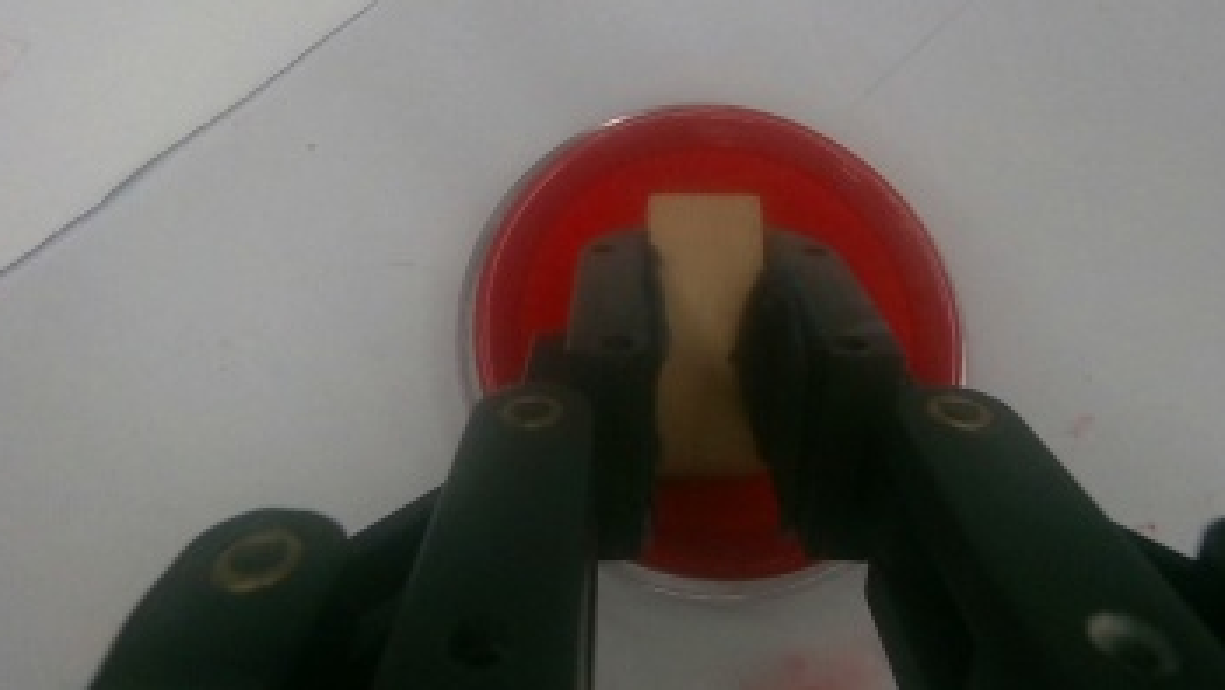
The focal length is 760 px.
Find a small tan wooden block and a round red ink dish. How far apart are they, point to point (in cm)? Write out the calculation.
Small tan wooden block: at (705, 229), depth ≈ 10.0 cm
Round red ink dish: at (680, 148), depth ≈ 12.9 cm
Gap in the image plane ≈ 1.5 cm
Depth gap = 12.9 - 10.0 = 2.9 cm
Straight-line distance = √(gap in the image plane² + depth gap²) = √(1.5² + 2.9²) = 3.3 cm
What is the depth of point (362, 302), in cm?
12.9
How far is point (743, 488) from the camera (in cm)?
9.3
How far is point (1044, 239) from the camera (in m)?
0.144
